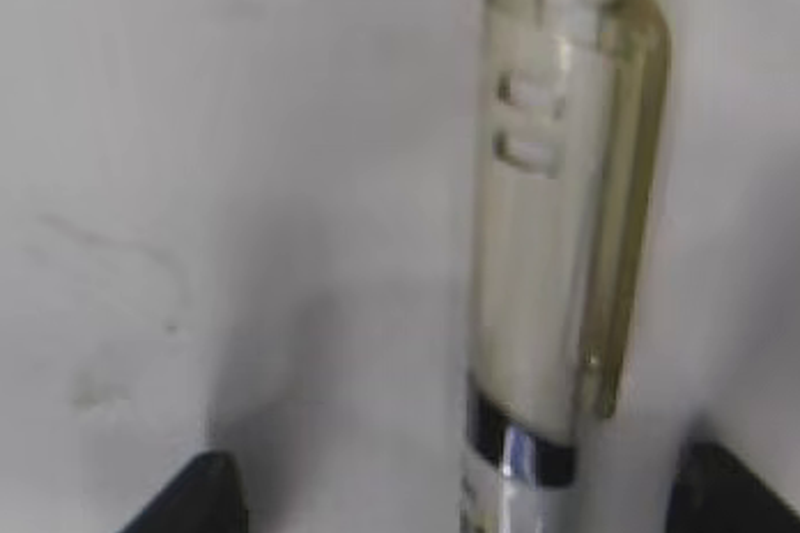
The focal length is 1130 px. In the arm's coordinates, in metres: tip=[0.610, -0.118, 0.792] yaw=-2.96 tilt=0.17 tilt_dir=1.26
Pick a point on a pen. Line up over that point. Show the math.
Pen: at (529, 430)
Going straight down, the gripper lands at: (448, 482)
Offset right in the image ≈ 0.007 m
Offset up in the image ≈ 0.018 m
Image right, in the arm's axes = (cos(yaw), sin(yaw)) = (cos(-2.96), sin(-2.96)) = (-0.984, -0.181)
Image up, in the arm's axes = (-sin(yaw), cos(yaw)) = (0.181, -0.984)
Move = offset right × image right + offset up × image up = 0.007 × (-0.984, -0.181) + 0.018 × (0.181, -0.984) = (-0.004, -0.019) m
Goal = tip + move = (0.610, -0.118) + (-0.004, -0.019) = (0.606, -0.137) m
Length of the move = √((-0.004)² + (-0.019)²) = 0.019 m
Lined up before moving (within 0.02 m)? 0.019 < 0.02, so yes
